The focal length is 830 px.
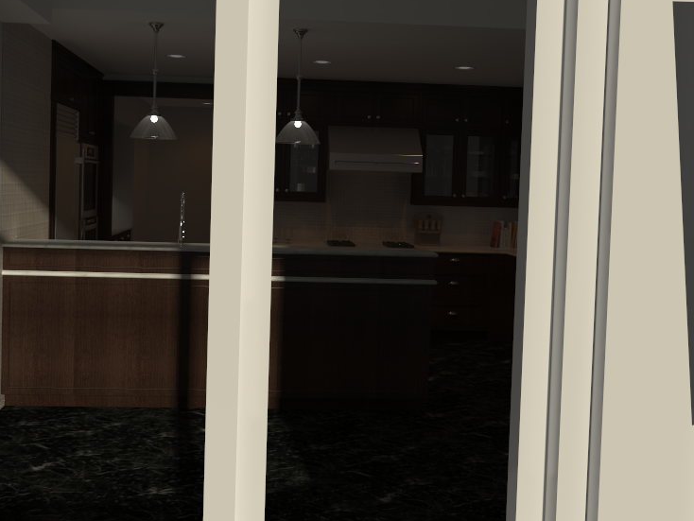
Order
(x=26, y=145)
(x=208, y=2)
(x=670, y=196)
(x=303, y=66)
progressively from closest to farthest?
1. (x=670, y=196)
2. (x=208, y=2)
3. (x=26, y=145)
4. (x=303, y=66)

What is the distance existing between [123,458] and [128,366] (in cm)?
101

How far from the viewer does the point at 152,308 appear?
18.0ft

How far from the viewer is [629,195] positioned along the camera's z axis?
5.60ft

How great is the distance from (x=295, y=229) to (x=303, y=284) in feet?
10.9

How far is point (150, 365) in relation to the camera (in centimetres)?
551

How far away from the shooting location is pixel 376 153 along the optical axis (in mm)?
8255

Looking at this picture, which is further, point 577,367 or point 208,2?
point 208,2

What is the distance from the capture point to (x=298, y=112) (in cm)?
570

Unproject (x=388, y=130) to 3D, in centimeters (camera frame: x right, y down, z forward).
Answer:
(42, -133, 850)

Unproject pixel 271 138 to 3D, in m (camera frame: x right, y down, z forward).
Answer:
(-0.16, -0.25, 1.71)

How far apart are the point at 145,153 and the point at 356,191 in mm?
4020

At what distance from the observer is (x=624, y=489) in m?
1.76

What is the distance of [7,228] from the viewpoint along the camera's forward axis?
212 inches

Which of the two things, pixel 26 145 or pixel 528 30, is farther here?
pixel 26 145

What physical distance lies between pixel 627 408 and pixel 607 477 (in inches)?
5.9

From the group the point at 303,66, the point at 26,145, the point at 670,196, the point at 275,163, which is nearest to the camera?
the point at 670,196

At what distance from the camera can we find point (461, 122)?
28.2 ft

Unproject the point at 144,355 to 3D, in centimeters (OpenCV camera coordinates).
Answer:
(-134, 62, 550)

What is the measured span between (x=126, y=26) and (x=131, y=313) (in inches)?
78.8

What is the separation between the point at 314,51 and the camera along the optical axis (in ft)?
21.8

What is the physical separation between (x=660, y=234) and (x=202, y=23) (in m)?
4.41

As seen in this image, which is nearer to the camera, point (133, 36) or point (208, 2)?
point (208, 2)
